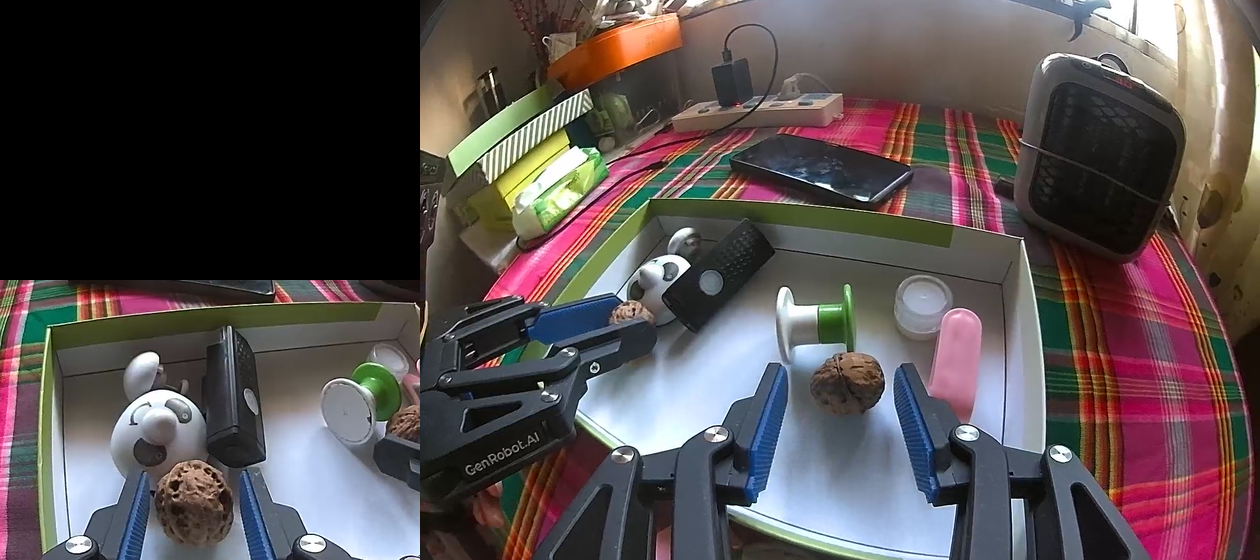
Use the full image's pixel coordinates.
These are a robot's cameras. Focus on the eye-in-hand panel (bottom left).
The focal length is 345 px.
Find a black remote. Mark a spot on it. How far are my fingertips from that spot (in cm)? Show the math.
Where the fingertips would meet: pixel (191, 480), depth ≈ 13.1 cm
Black remote: pixel (234, 402), depth ≈ 14.0 cm
Forward = object depth - fingertip depth = 14.0 - 13.1 = 0.9 cm
Right of the fingertips ≈ 1.7 cm
Down from the fingertips ≈ -3.0 cm
Total distance = √(forward² + right² + down²) = √(0.9² + 1.7² + (-3.0)²) = 3.6 cm
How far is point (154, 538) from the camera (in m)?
0.126
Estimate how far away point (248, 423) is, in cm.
13.9
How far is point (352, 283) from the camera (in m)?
0.285
